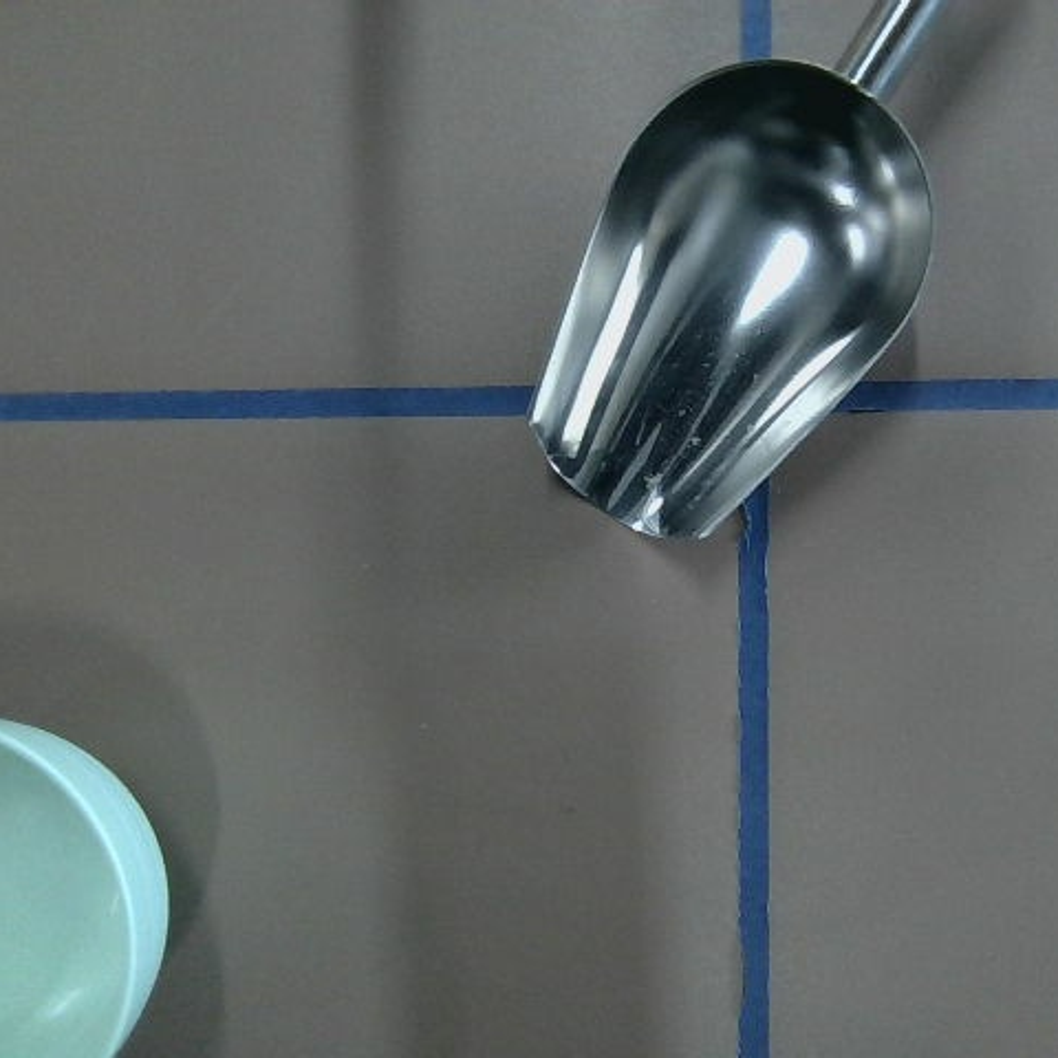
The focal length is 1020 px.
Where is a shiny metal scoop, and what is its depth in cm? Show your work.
Position in the image: (732, 287)
Opposite edges: (655, 536), (827, 70)
Size in pixels = sqrt((827 - 655)^2 + (536 - 70)^2) = 497 px
Physical size: about 14.7 cm
Depth = focal length * physical size / size in pixels = 1020 * 14.7 / 497 = 30.2 cm
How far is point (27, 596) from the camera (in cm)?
36.1
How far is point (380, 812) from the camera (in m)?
0.349
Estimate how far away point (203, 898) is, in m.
0.356
